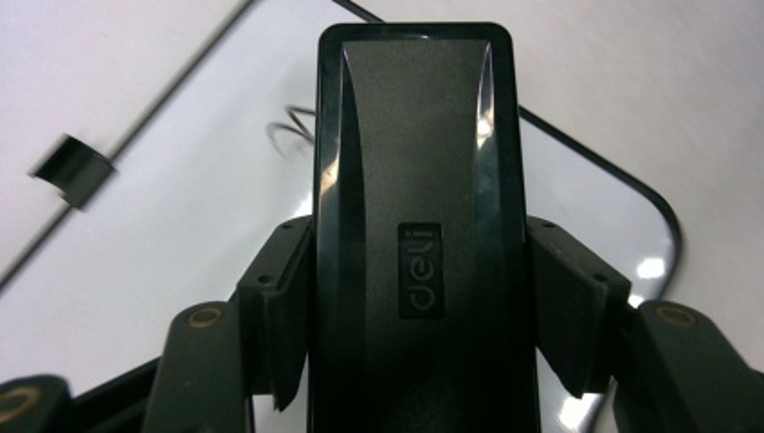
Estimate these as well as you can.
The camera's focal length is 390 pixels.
open gripper how much for the small black clip?
Answer:
Best guess: 0.7 inches.
Which has more distance from the camera: the small black clip or the black oblong case?
Answer:
The small black clip.
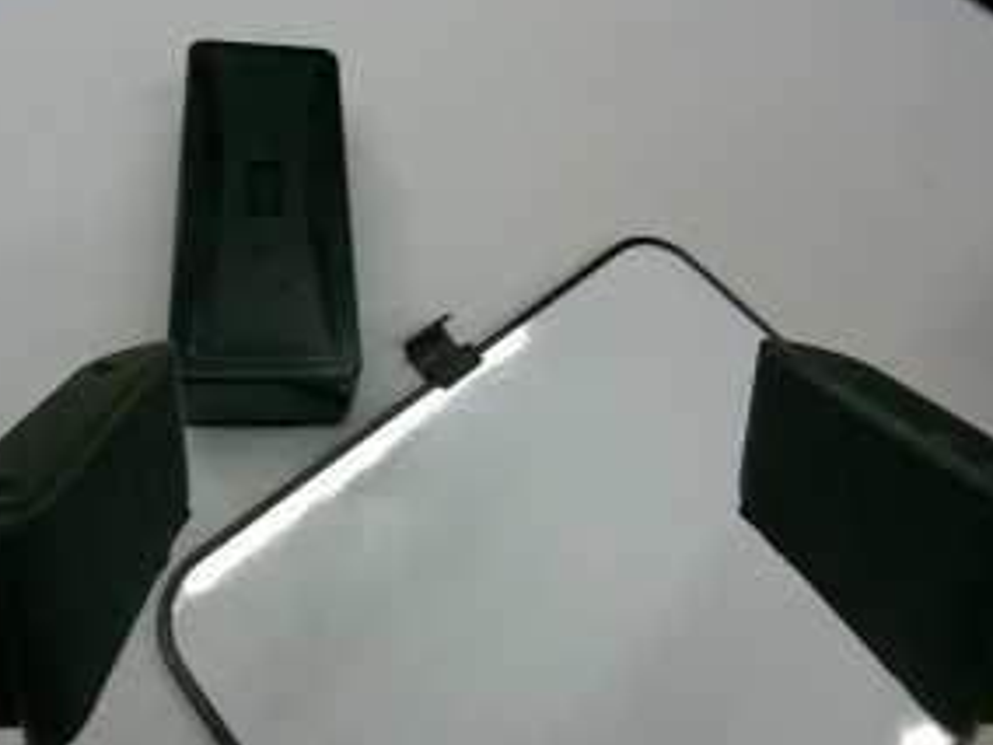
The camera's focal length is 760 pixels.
open gripper how much for the black rectangular block?
Answer:
Best guess: 1.8 inches.
